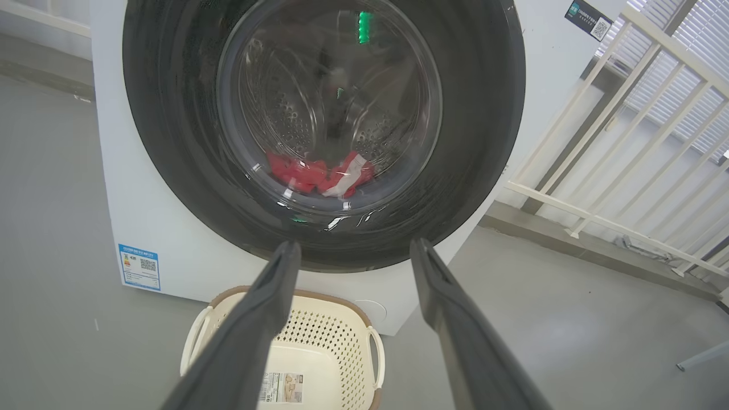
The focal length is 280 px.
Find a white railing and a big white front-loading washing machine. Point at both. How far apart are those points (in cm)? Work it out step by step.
White railing: pixel (669, 235), depth ~ 179.7 cm
Big white front-loading washing machine: pixel (310, 118), depth ~ 45.1 cm
Offset across the image ~ 218.3 cm
Depth offset = 179.7 - 45.1 = 134.6 cm
Distance = sqrt(offset across the image**2 + depth offset**2) = sqrt(218.3**2 + 134.6**2) = 256.5 cm
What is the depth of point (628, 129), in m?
1.374
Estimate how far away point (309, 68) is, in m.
0.390
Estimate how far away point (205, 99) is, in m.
0.349
